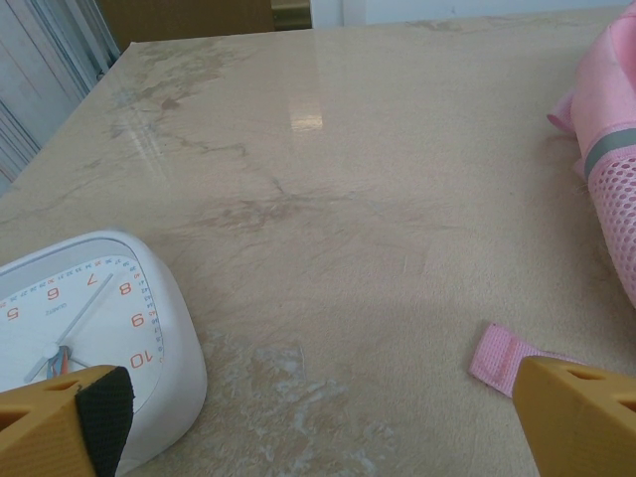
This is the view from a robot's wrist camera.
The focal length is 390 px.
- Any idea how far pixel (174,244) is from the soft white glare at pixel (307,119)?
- 13.7 cm
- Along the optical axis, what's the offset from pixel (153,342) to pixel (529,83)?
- 14.9 cm
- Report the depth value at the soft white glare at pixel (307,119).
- 29.0 cm
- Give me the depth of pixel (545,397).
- 8.1 cm
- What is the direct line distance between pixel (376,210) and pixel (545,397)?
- 15.0 cm
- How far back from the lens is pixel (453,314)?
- 17.6 cm
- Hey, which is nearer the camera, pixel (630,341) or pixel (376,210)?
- Pixel (630,341)
